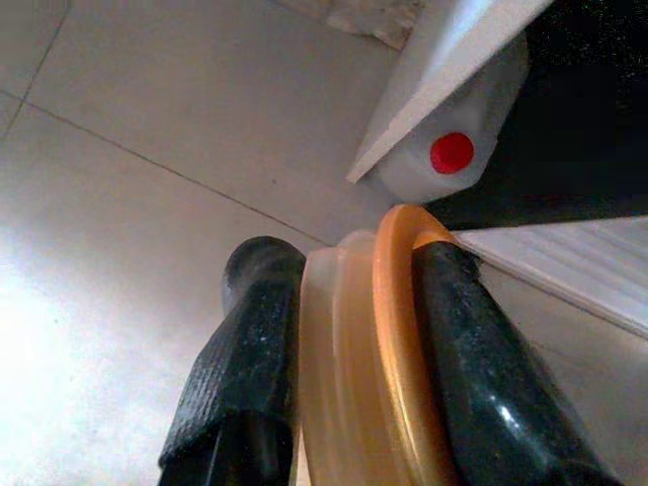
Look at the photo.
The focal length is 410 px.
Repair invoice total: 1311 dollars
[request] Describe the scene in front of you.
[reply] Your two black gripper fingers are closed around a round-edged object with an orange rim and a pale, translucent part beside it. Below is a light grey tiled floor, brightly lit on the left. Toward the upper right, a whitish bottle with a red cap sits by a white panel and a dark area.
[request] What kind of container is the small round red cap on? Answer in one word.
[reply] Bottle
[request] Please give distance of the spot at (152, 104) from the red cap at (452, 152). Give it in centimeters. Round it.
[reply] ~47 centimetres.
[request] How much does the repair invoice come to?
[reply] 1311 dollars
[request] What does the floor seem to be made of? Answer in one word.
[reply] Tile
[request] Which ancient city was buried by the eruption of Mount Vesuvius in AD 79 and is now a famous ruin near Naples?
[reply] Pompeii
